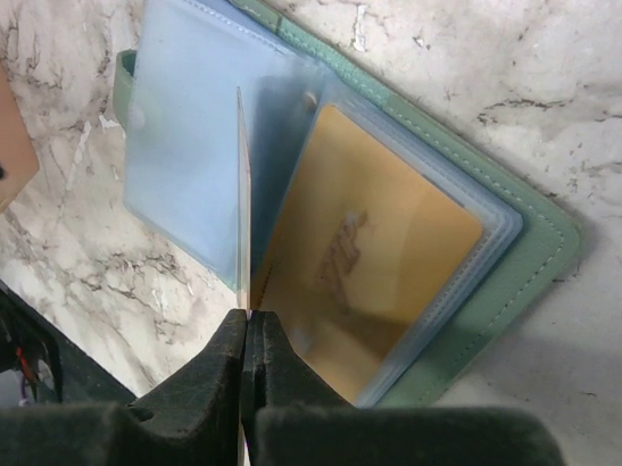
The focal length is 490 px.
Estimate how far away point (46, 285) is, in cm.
38.8
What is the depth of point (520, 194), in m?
0.114
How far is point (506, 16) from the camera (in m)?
0.107
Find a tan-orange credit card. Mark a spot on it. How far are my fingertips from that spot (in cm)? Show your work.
Where the fingertips would meet: at (252, 320), depth ≈ 14.9 cm
Tan-orange credit card: at (373, 238), depth ≈ 13.2 cm
Forward = object depth − fingertip depth = 13.2 − 14.9 = -1.7 cm
Right of the fingertips ≈ 3.3 cm
Down from the fingertips ≈ -2.4 cm
Distance = √(forward² + right² + down²) = √((-1.7)² + 3.3² + (-2.4)²) = 4.4 cm
